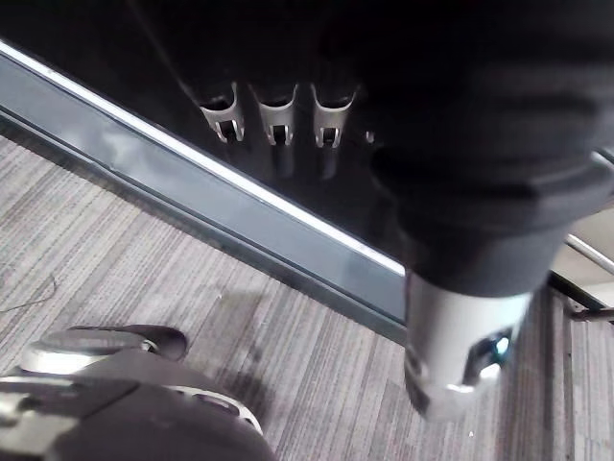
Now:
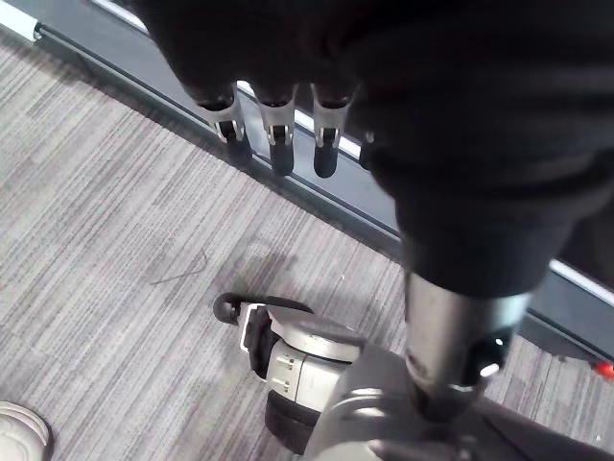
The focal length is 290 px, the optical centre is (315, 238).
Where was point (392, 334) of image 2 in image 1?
[271, 352]
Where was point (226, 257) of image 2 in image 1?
[82, 283]
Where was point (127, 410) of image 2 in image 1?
out of view
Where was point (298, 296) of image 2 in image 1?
[168, 320]
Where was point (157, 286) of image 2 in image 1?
out of view
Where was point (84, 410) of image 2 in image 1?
out of view
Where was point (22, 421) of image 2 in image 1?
out of view
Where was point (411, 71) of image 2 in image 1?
on the gripper
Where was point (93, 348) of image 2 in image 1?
out of view
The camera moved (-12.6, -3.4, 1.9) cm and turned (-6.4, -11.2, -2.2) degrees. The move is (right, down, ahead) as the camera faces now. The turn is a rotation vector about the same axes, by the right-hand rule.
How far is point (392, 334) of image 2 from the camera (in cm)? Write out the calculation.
In image 1: (271, 352)
Lens distortion: small
With the camera's turn undone = (271, 352) rotated by (6.4, 11.2, 2.2) degrees = (325, 314)
Parallax in x = 325 - 392 = -67 px
Pixels from centre = 325 - 315 = 10 px
Depth = (focal length * move right - pixels from centre * move ahead) / parallax = (290 * (-12.6) - 10 * 1.9) / (-67) = (-3654 - 19) / (-67) = -3673 / (-67) = 54.8 cm
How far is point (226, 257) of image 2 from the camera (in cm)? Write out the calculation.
In image 1: (82, 283)
Lens distortion: small
With the camera's turn undone = (82, 283) rotated by (6.4, 11.2, 2.2) degrees = (164, 240)
Parallax in x = 164 - 226 = -62 px
Pixels from centre = 164 - 315 = -151 px
Depth = (focal length * move right - pixels from centre * move ahead) / parallax = (290 * (-12.6) - (-151) * 1.9) / (-62) = (-3654 - (-286.9)) / (-62) = -3367.1 / (-62) = 54.3 cm
